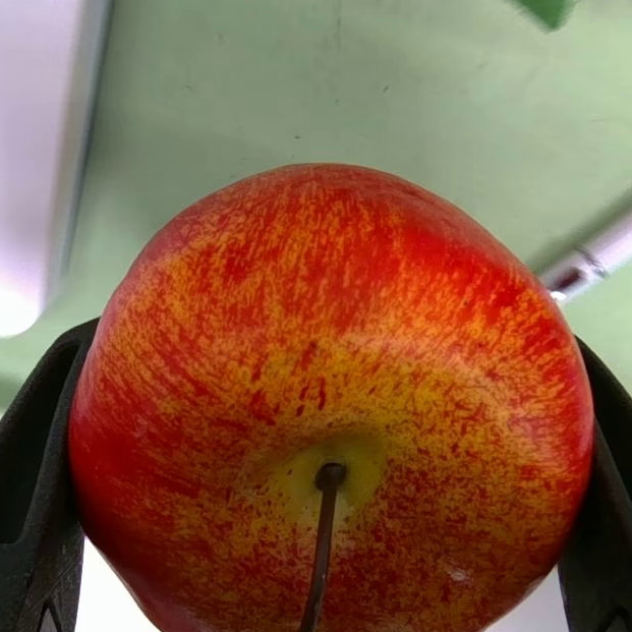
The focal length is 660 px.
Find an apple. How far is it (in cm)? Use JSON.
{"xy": [333, 413], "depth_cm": 7.7}
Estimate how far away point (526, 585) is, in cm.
8.8
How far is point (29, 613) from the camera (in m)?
0.071
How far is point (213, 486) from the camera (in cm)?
8.1
